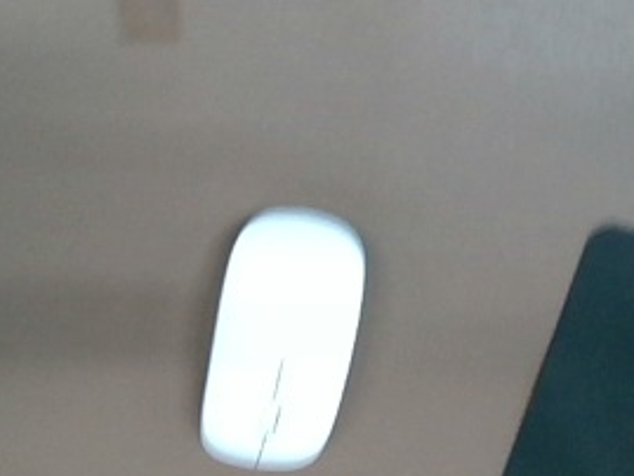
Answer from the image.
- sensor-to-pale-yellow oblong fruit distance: Not visible
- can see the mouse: 1
